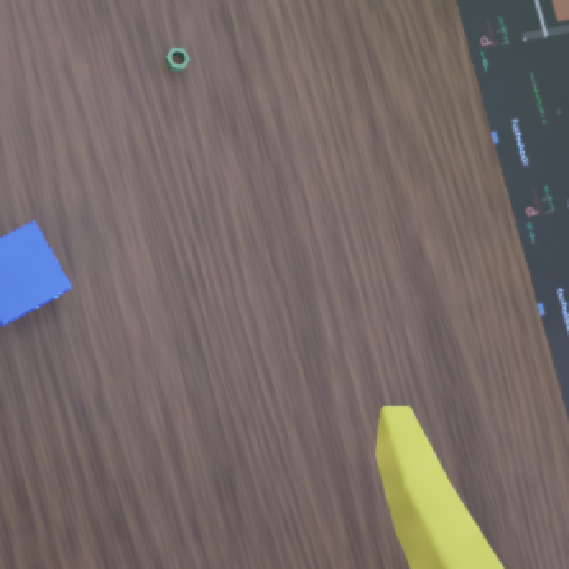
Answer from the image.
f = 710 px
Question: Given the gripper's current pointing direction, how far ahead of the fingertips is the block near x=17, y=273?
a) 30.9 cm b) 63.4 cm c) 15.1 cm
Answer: c

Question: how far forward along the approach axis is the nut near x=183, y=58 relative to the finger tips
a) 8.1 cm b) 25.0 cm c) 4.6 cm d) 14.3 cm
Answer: b

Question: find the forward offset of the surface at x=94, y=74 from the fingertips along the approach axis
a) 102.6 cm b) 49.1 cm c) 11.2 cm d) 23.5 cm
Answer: d

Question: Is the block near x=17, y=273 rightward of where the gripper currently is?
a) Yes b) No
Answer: b

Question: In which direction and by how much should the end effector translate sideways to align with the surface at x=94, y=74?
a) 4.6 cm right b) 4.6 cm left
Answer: b

